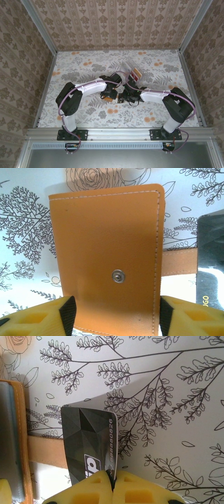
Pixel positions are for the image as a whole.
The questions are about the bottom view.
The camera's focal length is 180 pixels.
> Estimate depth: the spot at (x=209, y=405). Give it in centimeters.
7.6 centimeters
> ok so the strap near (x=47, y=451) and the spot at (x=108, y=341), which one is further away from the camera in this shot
the strap near (x=47, y=451)
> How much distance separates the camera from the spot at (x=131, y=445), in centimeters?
9.8 centimeters
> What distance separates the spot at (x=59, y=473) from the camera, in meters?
0.130 meters
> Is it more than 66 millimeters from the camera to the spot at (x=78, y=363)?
yes
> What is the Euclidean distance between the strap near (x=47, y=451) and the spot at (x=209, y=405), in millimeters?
106 millimeters
